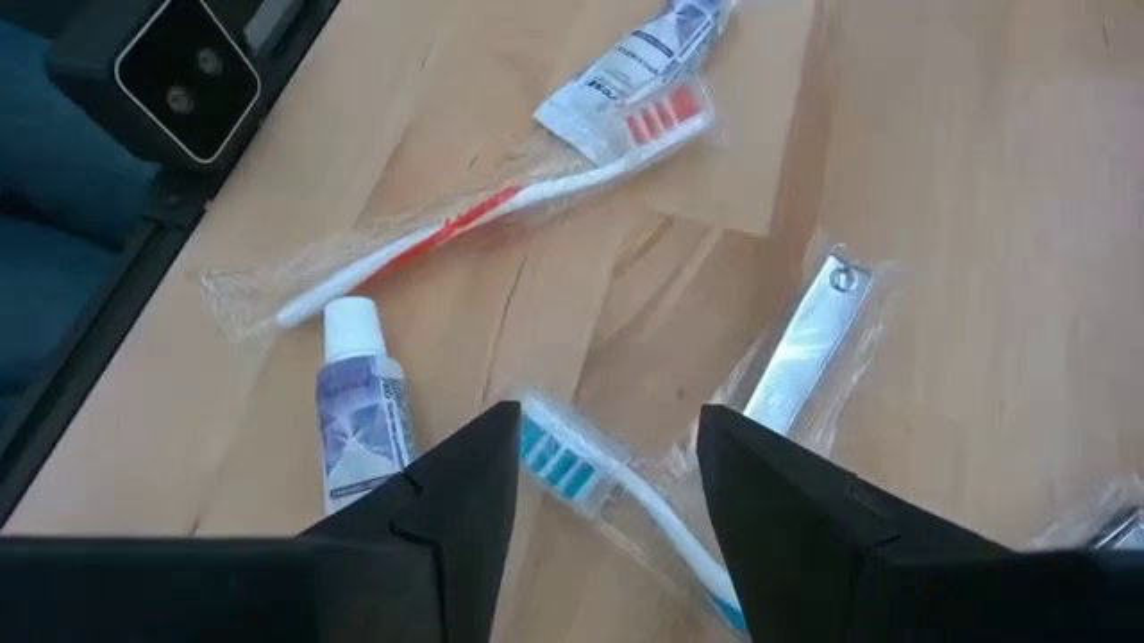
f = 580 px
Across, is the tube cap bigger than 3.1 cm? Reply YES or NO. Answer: NO
